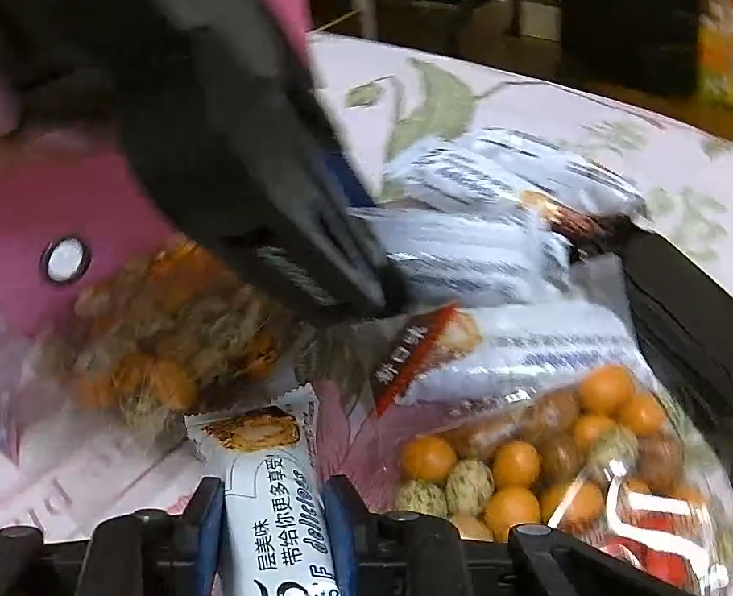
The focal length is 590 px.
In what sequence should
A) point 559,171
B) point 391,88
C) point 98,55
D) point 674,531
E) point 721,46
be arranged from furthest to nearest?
point 721,46, point 391,88, point 559,171, point 674,531, point 98,55

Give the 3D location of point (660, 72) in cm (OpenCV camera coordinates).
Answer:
(72.6, -55.0, 126.2)

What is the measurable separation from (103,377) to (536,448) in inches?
5.86

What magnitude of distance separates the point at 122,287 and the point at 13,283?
1.82 inches

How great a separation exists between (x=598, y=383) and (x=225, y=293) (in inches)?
5.27

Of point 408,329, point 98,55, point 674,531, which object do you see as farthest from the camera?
point 408,329

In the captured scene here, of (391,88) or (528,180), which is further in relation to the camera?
(391,88)

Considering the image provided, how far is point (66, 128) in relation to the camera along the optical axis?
125mm

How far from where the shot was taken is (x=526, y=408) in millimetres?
178

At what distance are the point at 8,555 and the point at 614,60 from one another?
60.16 inches

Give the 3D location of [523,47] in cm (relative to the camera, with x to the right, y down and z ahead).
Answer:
(44.2, -67.6, 149.6)

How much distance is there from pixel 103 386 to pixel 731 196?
324 millimetres

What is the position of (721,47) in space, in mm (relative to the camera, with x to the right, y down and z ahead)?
(889, -624, 1197)

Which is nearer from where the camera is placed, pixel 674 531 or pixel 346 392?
pixel 674 531

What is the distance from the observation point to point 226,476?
14.0 centimetres

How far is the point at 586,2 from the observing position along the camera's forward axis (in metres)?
1.236

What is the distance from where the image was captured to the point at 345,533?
0.111 meters

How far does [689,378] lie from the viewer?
0.188 metres

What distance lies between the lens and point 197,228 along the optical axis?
0.370 feet

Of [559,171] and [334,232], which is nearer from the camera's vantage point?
[334,232]

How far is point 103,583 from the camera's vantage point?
70 millimetres

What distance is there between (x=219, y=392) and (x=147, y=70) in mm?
125

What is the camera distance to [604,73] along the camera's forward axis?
1.340 metres
